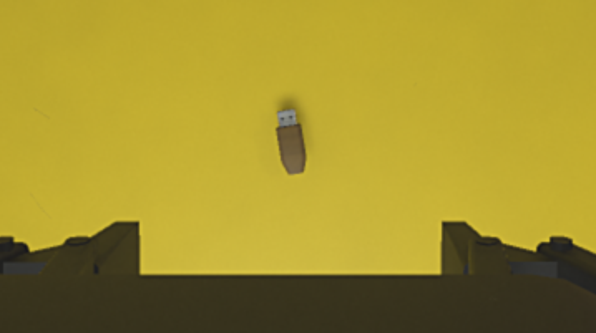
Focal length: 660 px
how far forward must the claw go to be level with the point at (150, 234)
14.1 centimeters
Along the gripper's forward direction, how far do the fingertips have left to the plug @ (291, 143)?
13.5 centimeters
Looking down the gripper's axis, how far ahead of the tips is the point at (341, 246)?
14.1 centimeters
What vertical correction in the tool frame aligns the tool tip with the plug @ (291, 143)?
0.4 centimeters up
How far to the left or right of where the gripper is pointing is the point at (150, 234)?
7.3 centimeters left
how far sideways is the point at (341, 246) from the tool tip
1.3 centimeters right
